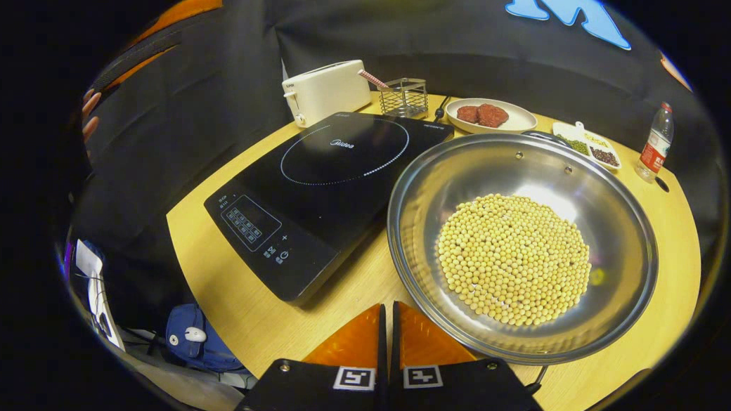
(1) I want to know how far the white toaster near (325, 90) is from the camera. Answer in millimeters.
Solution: 462 millimeters.
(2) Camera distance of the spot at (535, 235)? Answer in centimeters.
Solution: 19.8 centimeters.
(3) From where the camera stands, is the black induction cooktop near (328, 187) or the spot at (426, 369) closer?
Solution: The spot at (426, 369).
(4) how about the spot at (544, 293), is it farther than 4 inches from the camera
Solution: Yes.
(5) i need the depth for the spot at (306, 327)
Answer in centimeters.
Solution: 18.6 centimeters.
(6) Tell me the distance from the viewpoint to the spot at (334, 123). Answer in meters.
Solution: 0.413 meters.
